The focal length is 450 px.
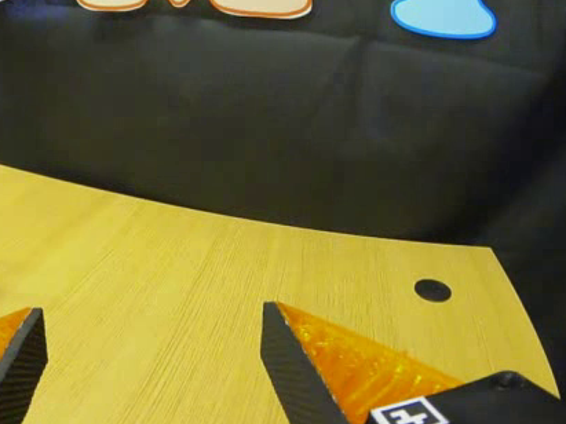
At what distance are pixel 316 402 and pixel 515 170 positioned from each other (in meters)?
0.690

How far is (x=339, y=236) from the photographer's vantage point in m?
0.705

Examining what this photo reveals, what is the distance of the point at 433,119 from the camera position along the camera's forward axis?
25.12 inches

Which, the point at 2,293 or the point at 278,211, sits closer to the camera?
the point at 2,293

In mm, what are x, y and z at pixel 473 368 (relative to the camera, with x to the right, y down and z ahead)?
(223, 198, 445)

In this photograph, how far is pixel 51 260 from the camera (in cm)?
50.4

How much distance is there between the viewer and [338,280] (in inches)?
23.27

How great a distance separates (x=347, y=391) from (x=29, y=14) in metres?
0.764

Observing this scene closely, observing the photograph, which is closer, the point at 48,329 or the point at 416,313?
the point at 48,329

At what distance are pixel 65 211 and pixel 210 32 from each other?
1.230 ft

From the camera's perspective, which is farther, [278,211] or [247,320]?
[278,211]

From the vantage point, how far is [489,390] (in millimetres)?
93

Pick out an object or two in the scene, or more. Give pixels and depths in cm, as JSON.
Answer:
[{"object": "wooden table", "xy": [157, 298], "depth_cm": 49.1}]

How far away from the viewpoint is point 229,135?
67.1cm

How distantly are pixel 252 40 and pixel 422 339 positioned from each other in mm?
496

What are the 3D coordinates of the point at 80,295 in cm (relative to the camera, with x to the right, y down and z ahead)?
(-21.7, 11.1, 46.1)

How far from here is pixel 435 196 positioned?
2.285 ft

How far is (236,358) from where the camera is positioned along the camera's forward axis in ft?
1.396
